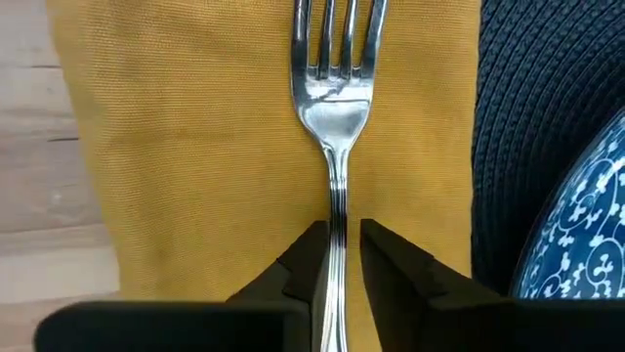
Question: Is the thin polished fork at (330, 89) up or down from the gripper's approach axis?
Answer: Up

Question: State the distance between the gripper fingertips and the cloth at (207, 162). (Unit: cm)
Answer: Approximately 5.2 cm

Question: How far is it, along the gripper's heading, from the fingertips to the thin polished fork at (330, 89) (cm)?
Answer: Approximately 0.8 cm

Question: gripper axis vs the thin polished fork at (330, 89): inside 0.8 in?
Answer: No

